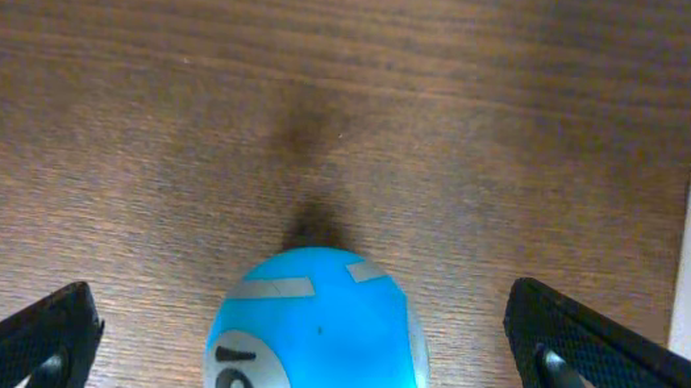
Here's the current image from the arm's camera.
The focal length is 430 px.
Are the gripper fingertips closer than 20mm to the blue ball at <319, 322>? yes
